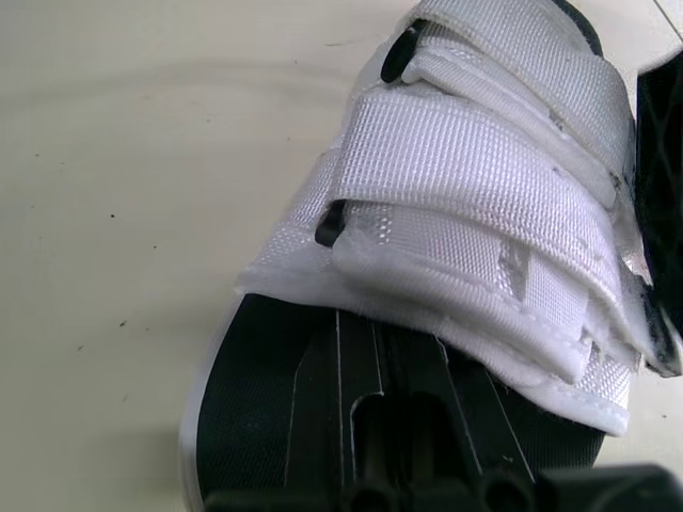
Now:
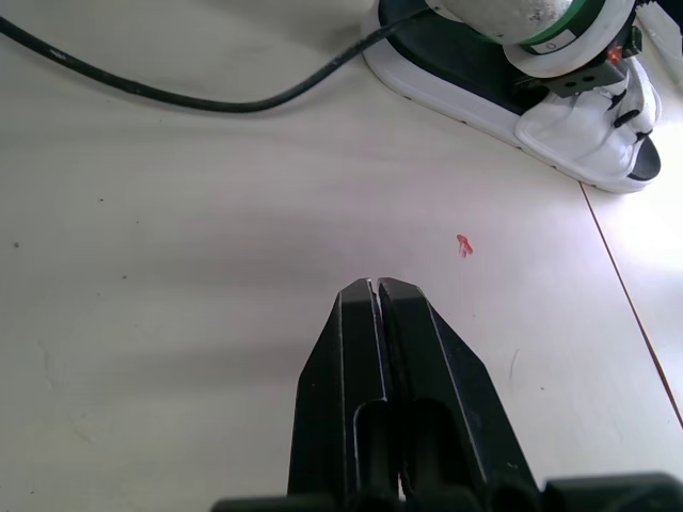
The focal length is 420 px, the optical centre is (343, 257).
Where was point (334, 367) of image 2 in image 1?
on the gripper
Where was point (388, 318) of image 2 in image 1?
on the gripper
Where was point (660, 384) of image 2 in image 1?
out of view
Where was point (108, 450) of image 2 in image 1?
out of view
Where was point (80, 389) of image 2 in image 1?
out of view
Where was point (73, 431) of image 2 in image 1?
out of view
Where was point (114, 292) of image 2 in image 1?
[108, 364]
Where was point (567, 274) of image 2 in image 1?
out of view
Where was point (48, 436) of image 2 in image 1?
out of view
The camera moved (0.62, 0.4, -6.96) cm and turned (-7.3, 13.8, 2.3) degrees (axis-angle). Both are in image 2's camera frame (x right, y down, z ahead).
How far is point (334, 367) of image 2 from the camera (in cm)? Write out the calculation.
Same point in image 1: it moves with the camera, so can't triangulate
Estimated depth ≈ 6.8 cm
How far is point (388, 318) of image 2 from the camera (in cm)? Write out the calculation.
Same point in image 1: it moves with the camera, so can't triangulate
Estimated depth ≈ 7.7 cm
